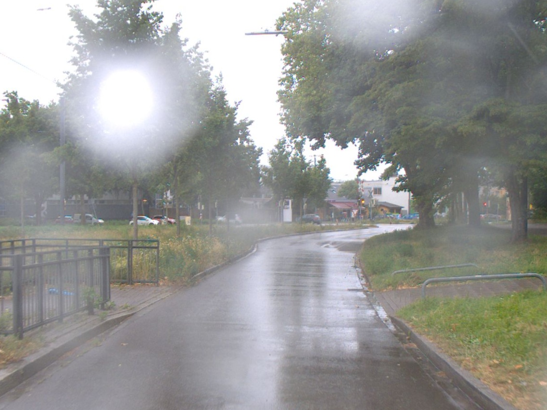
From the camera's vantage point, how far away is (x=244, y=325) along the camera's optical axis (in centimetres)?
1089

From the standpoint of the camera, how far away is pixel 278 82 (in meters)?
46.5

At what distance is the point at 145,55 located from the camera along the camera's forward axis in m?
19.9

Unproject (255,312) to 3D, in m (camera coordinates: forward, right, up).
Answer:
(12.58, -0.30, -1.67)

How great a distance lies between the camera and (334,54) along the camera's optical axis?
3950cm

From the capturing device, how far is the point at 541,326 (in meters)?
8.91

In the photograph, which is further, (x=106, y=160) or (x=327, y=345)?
(x=106, y=160)

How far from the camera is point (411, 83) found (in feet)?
92.5

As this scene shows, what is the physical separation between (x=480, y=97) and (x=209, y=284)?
11.0m

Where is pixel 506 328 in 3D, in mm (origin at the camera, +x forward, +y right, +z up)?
(9284, 2765, -1401)

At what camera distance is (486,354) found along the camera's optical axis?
805 centimetres

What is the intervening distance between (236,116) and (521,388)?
111 ft

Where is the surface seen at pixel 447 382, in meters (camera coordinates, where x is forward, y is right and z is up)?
(7.42, 1.65, -1.61)

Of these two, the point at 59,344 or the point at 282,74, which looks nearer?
the point at 59,344

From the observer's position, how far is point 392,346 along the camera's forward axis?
9.59 m

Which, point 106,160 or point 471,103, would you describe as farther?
point 471,103

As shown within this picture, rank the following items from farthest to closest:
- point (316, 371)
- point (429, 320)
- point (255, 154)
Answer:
point (255, 154) > point (429, 320) > point (316, 371)

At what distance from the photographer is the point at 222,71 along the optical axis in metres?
33.7

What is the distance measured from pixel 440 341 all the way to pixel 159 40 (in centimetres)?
1293

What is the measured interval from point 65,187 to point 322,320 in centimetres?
6934

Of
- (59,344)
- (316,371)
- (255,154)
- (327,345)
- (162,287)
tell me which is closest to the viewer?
(316,371)

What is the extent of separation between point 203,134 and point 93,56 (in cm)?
735

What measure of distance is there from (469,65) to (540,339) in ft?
69.8
